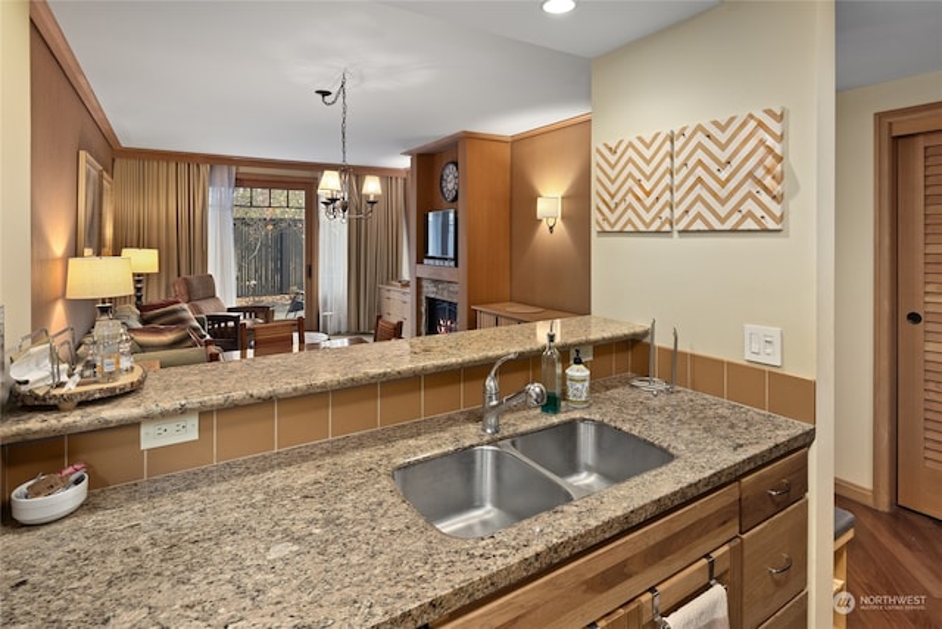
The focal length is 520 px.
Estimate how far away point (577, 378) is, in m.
1.69
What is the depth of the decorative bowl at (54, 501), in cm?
97.9
